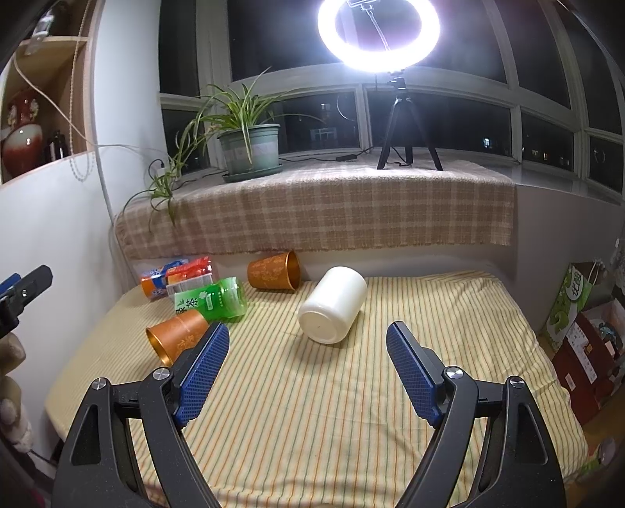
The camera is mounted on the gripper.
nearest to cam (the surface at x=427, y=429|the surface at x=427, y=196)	the surface at x=427, y=429
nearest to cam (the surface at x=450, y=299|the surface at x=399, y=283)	the surface at x=450, y=299
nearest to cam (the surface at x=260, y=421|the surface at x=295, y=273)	the surface at x=260, y=421
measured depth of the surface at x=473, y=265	41.8 centimeters
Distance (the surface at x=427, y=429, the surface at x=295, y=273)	34.5 centimeters
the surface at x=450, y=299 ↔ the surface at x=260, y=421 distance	33.6 centimeters
